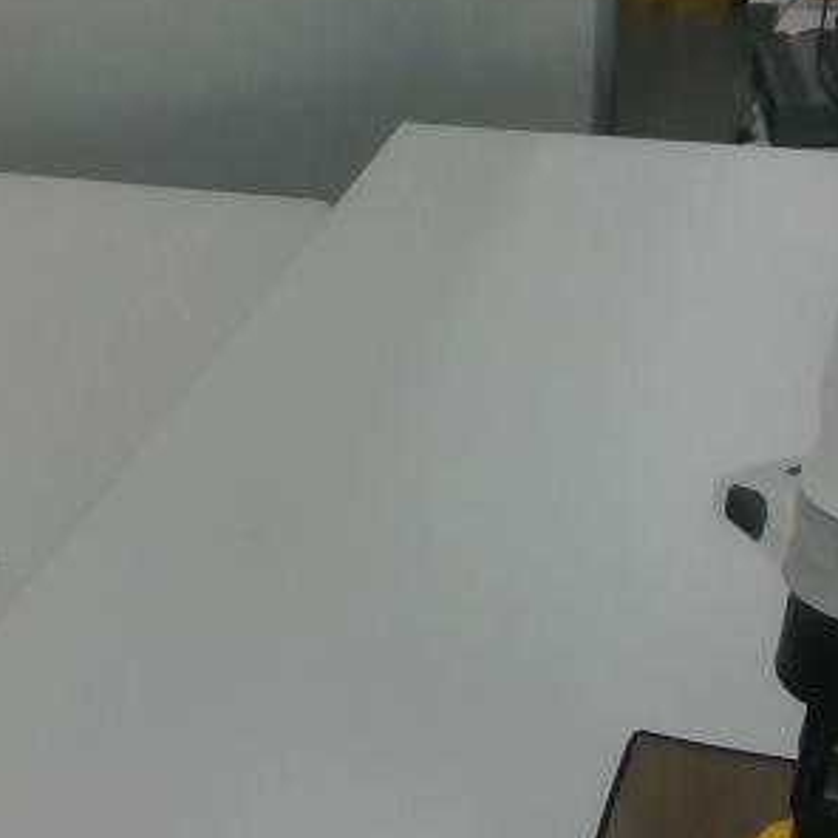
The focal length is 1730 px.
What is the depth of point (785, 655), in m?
0.808
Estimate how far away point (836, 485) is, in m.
0.741
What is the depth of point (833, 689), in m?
0.785
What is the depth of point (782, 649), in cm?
81.0
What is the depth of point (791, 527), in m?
0.785
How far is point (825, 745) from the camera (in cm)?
79.9
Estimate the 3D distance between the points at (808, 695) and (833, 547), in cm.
8.2
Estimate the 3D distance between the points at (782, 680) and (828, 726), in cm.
3.0
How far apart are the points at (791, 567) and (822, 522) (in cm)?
3.6
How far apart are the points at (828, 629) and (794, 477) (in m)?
0.074
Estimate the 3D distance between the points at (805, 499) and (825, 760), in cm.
12.6
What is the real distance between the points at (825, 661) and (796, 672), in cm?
2.0
